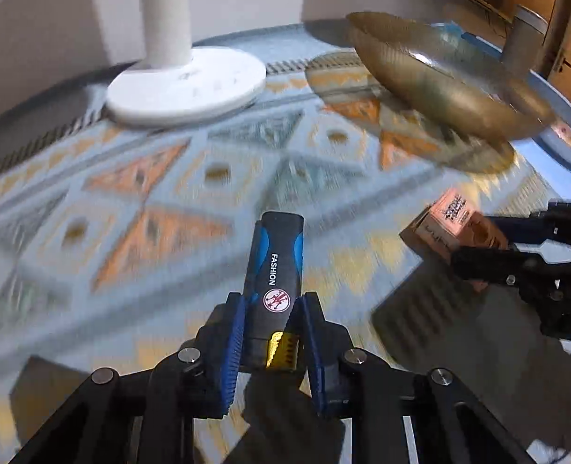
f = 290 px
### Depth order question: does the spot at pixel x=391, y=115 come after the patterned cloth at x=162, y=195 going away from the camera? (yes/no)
yes

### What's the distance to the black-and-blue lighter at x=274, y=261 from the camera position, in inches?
about 5.2 in

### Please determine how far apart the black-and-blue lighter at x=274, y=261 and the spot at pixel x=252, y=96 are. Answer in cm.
about 15.9 cm

